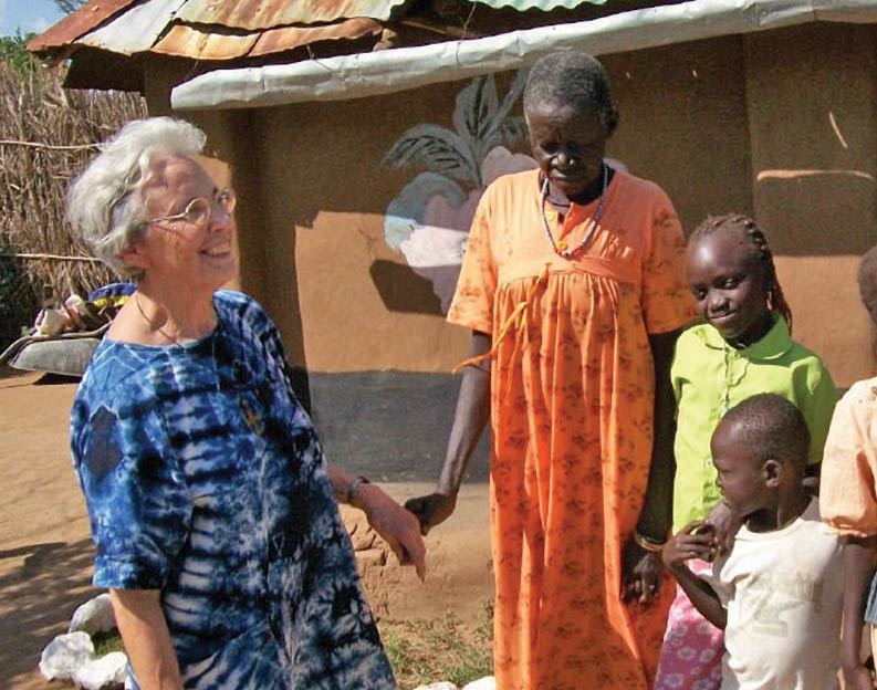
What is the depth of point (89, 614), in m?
4.766
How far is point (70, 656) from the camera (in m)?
4.457
